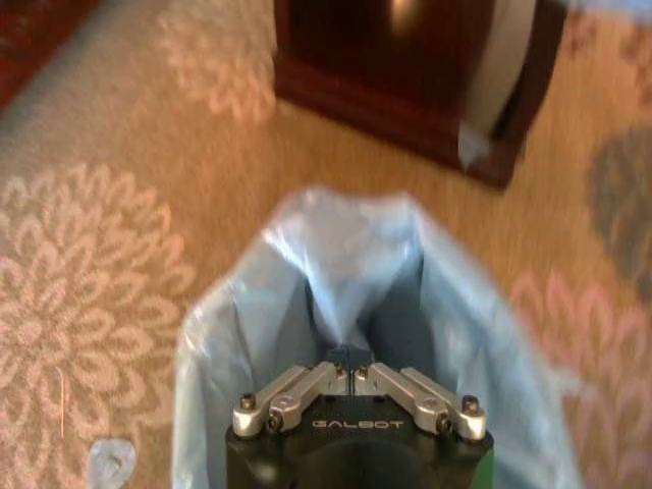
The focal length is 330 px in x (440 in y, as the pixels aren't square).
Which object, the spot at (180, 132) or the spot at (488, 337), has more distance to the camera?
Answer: The spot at (180, 132).
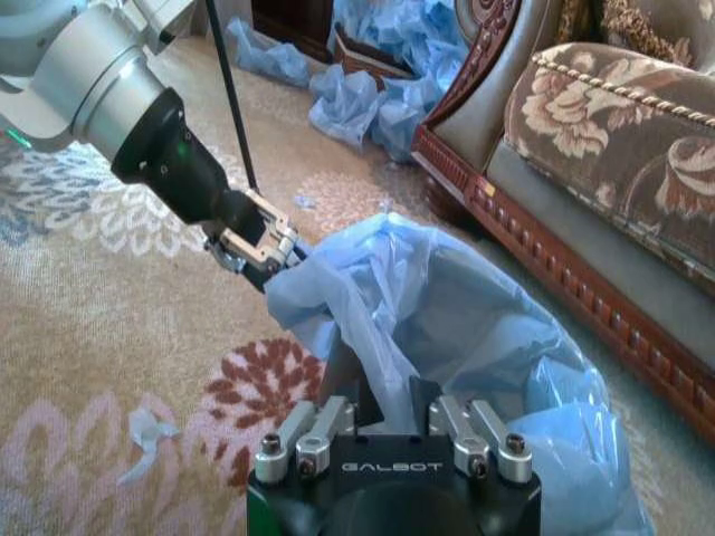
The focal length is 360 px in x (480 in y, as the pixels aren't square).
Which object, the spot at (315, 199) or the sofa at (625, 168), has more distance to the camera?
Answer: The spot at (315, 199).
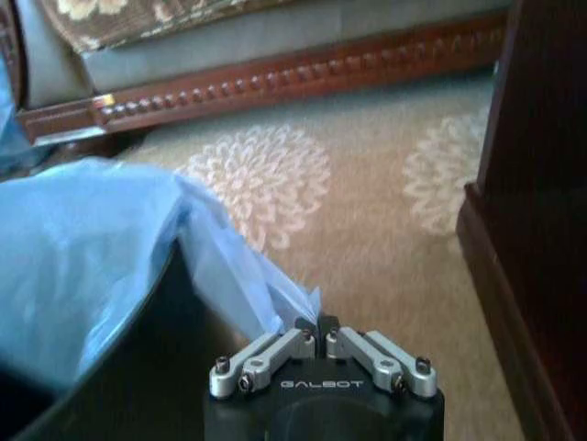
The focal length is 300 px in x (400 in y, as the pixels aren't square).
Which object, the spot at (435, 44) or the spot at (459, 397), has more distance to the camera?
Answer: The spot at (435, 44).
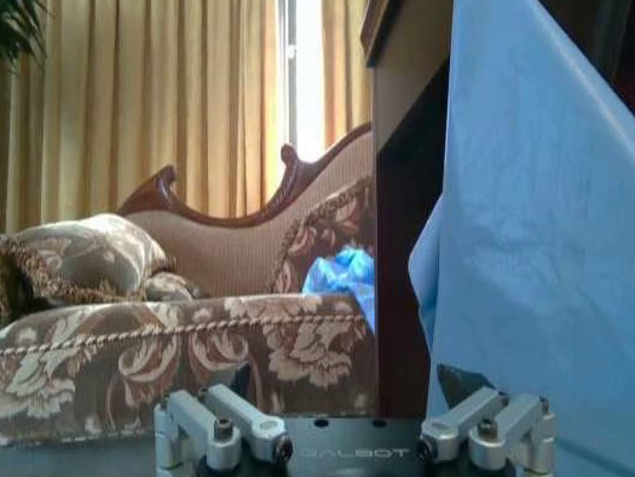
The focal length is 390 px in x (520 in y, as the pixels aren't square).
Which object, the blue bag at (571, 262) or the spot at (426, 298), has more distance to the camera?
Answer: The spot at (426, 298).
